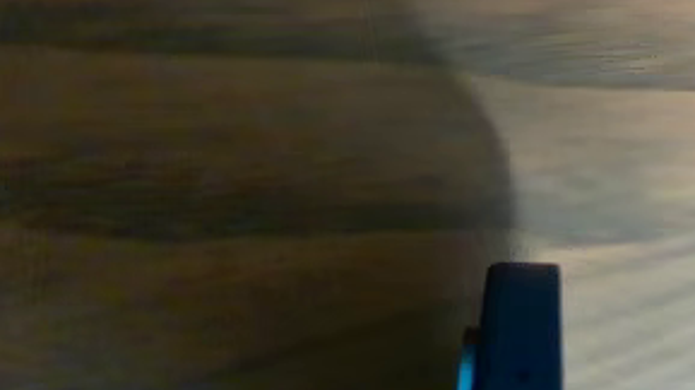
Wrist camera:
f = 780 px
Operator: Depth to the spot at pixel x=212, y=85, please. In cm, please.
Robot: The camera is 7.1 centimetres from the spot at pixel x=212, y=85.
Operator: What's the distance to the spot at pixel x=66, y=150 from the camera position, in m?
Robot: About 0.069 metres from the camera.
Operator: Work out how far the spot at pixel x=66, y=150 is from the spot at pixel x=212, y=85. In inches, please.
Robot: 0.5 inches or so.
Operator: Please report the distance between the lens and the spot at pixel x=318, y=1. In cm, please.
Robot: 7.2 centimetres or so.
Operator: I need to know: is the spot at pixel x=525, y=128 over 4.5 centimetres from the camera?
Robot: Yes.
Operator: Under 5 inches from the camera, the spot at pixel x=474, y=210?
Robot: Yes.
